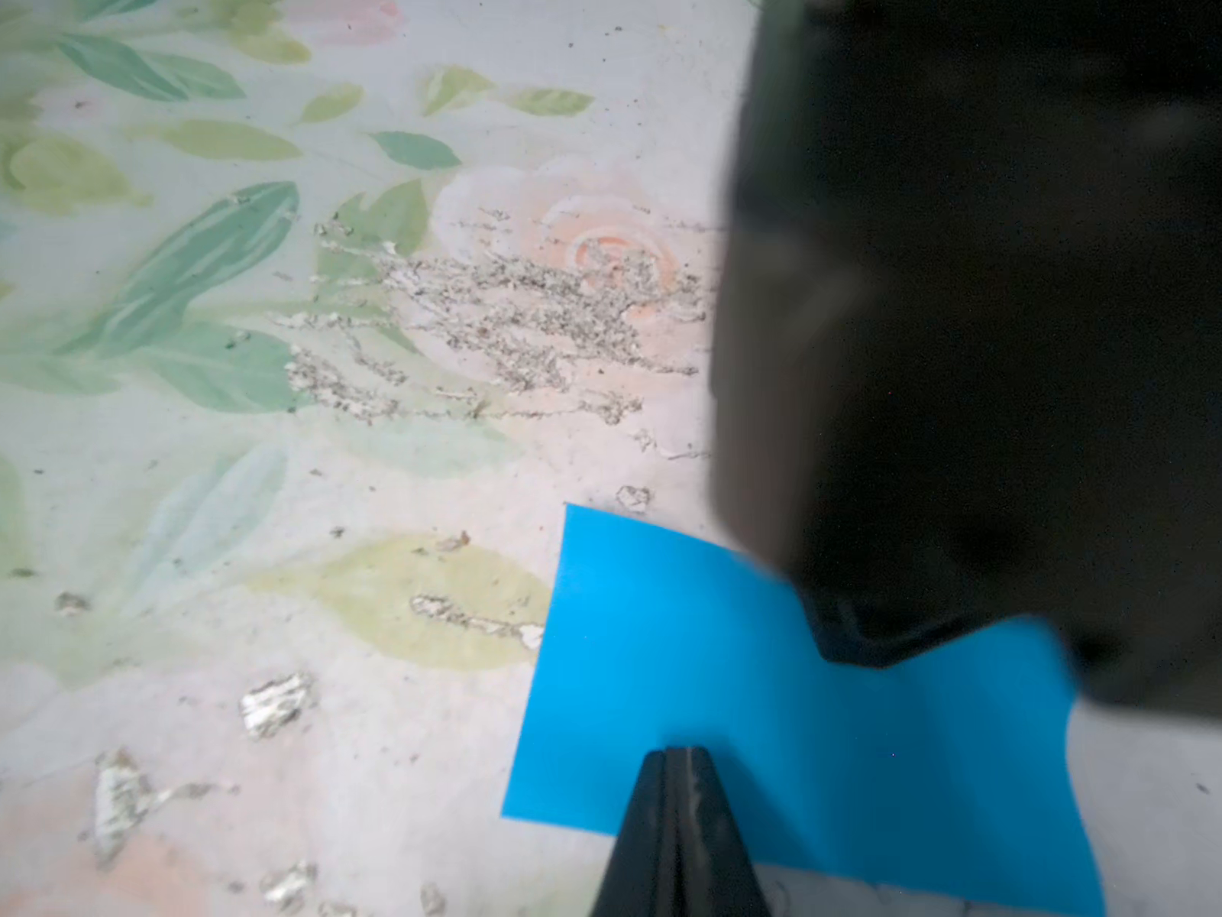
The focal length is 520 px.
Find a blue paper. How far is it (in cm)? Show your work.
Location: (897, 775)
Endpoints: (538, 661), (1064, 756)
Span in the image = sqrt((1064 - 538)**2 + (756 - 661)**2) = 535 px
Actual span ~ 11.7 cm
Distance = focal length * actual span / span in the image = 520 * 11.7 / 535 = 11.4 cm
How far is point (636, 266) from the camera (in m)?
0.16
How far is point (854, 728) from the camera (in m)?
0.11
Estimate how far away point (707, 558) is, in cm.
12.1
